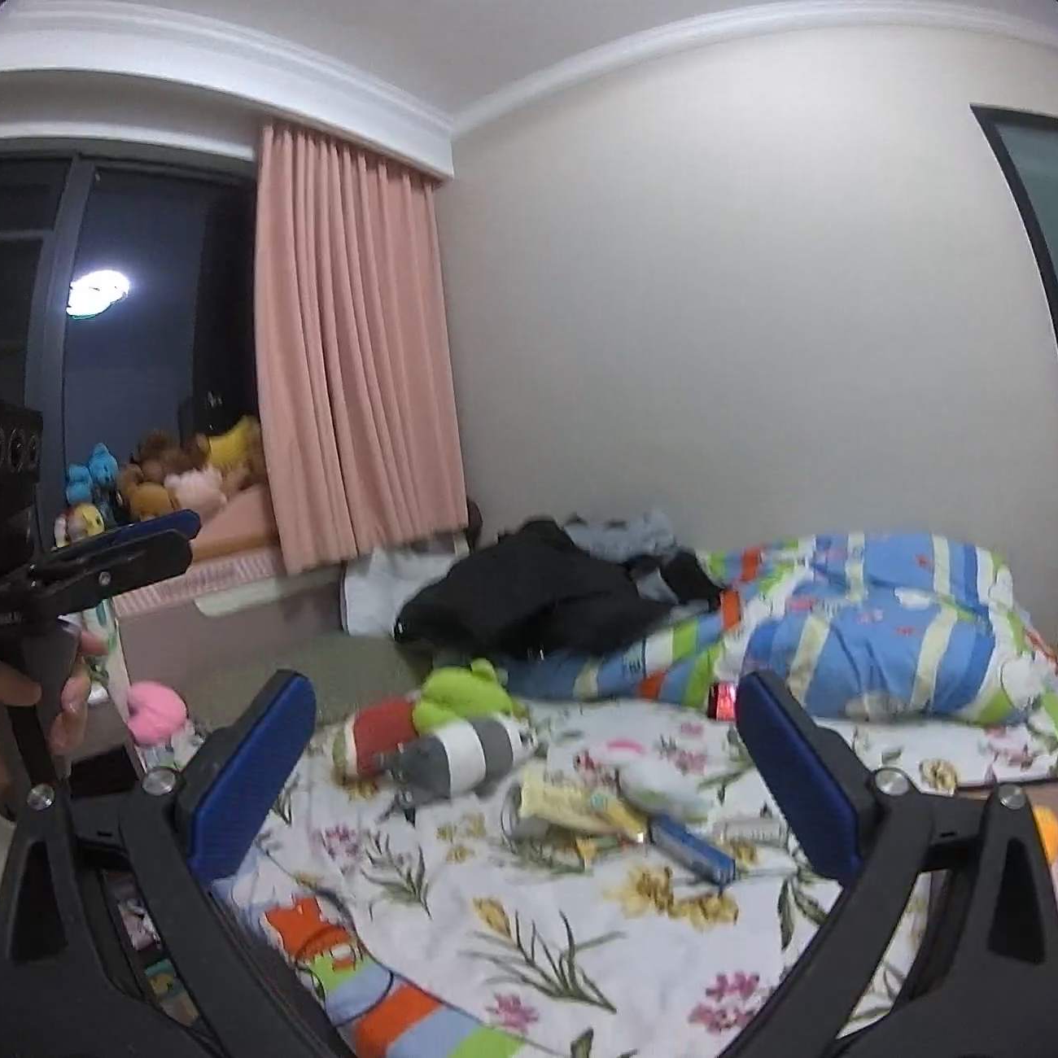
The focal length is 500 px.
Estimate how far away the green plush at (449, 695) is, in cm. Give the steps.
Physical span ≈ 16.2 cm
Opposite edges: (416, 703), (501, 685)
Apparent span = √((501 − 416)² + (703 − 685)²) = 87 px
Depth = focal length × physical span / apparent span = 500 × 16.2 / 87 = 93.1 cm
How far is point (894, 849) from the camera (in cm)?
4.8
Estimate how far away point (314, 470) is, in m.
1.32
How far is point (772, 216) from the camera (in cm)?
118.4
